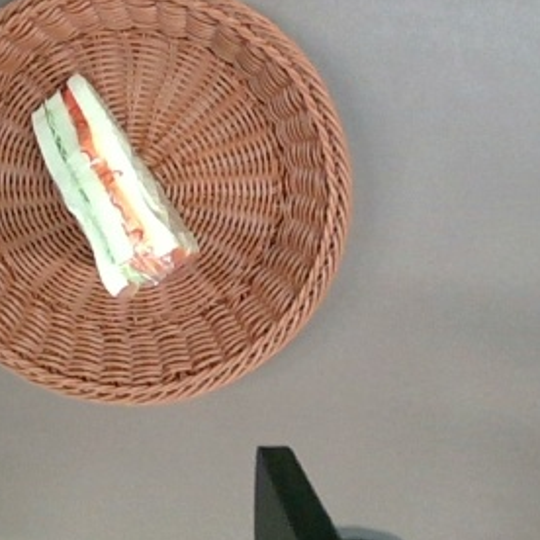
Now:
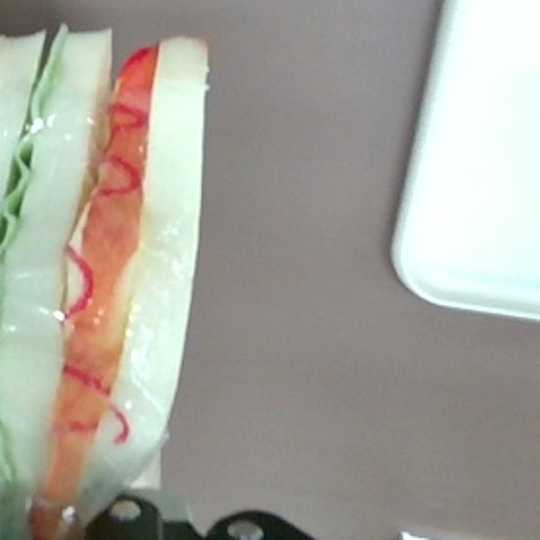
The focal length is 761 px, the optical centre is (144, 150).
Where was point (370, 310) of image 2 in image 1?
out of view
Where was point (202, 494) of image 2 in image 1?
[405, 539]
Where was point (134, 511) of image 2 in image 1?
on the gripper
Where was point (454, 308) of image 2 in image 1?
out of view
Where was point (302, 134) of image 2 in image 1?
[535, 253]
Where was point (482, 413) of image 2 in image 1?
out of view
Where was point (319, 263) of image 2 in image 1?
[532, 352]
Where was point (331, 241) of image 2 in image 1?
out of view
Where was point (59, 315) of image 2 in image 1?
out of view
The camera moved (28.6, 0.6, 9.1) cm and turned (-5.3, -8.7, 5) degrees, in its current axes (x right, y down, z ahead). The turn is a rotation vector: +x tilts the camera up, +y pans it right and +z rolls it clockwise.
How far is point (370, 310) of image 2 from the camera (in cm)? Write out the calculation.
In image 1: out of view, so can't triangulate
Depth ≈ 44.3 cm
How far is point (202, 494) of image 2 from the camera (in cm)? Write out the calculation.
In image 1: (405, 539)
Lens distortion: small
Corrected for the turn = (405, 539) rotated by (5.3, 8.7, -5) degrees = (560, 448)
Shift in x = 560 - 202 = 358 px
Pixels from centre = 560 - 144 = 416 px
Depth = (focal length * move right - pixels from centre * move ahead) / shift = (761 * 28.6 - 416 * 9.1) / 358 = (21764.6 - 3785.6) / 358 = 17979 / 358 = 50.2 cm
